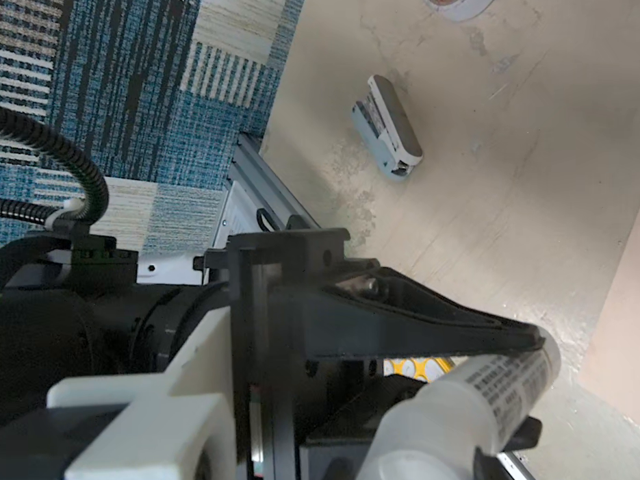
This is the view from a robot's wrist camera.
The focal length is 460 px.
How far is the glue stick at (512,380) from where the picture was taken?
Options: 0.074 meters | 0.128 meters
0.128 meters
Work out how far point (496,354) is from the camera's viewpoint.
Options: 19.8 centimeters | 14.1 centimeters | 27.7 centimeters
14.1 centimeters
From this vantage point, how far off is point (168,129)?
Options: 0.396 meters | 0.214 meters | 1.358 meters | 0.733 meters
0.733 meters
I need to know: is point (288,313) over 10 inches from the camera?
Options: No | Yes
No
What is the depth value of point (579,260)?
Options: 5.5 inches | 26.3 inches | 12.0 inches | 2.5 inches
12.0 inches
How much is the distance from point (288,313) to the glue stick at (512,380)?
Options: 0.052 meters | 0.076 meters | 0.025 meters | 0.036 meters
0.076 meters
